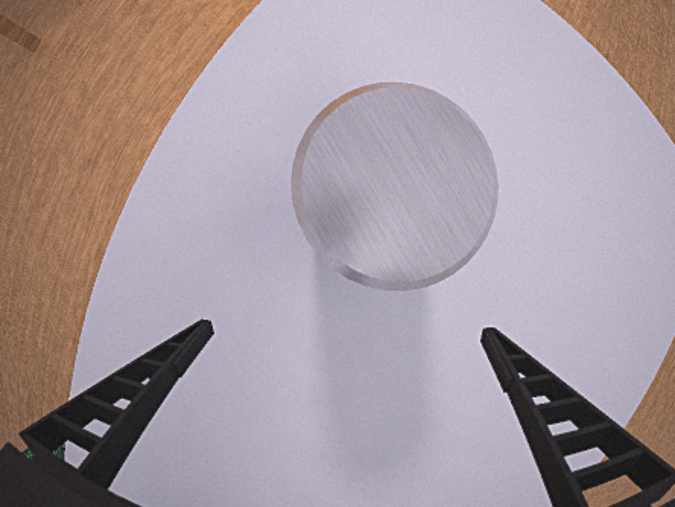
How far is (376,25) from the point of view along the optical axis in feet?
0.649

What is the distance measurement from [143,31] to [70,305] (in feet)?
3.800

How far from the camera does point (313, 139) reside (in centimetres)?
10.0

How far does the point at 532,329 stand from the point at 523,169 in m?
0.128

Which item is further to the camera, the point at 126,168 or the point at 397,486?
the point at 126,168

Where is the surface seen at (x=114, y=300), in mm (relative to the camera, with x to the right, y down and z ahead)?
(-180, 39, 216)

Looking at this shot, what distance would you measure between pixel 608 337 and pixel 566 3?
1663 millimetres

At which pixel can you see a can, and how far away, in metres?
(394,186), 0.101 metres

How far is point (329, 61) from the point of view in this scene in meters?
0.201

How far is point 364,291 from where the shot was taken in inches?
8.51

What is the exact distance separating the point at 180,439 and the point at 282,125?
0.268 meters

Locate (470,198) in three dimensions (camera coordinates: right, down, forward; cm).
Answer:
(4.5, -1.8, 10.2)

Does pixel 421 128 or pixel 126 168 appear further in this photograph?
pixel 126 168

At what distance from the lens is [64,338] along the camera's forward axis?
105.3 centimetres

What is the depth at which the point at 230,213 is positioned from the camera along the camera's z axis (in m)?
0.211

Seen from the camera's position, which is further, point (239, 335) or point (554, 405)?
point (239, 335)

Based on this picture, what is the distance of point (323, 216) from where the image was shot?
102mm

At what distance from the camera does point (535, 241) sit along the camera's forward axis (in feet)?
0.702
